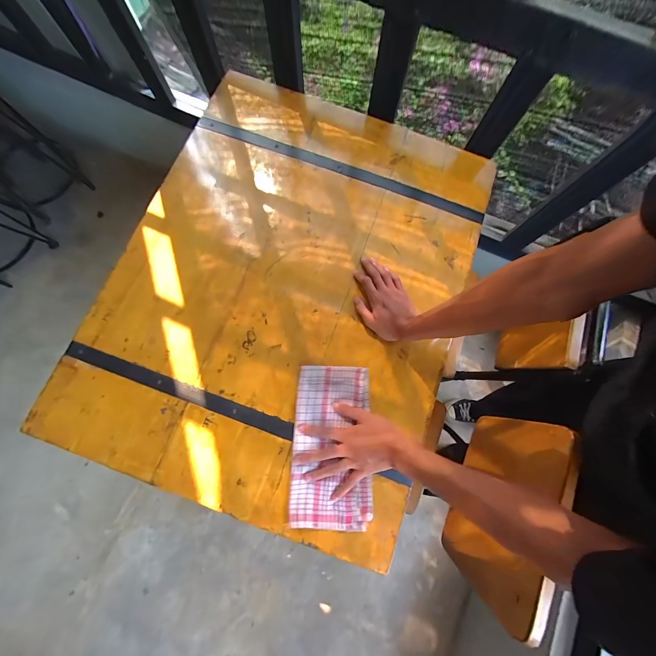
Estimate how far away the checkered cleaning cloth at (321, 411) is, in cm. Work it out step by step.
Edge pixels: (330, 366), (330, 530)
Actual span ≈ 29.9 cm
Apparent span = 530 − 366 = 164 px
Focal length ≈ 280 px
Depth = focal length × actual span / apparent span = 280 × 29.9 / 164 = 51.0 cm
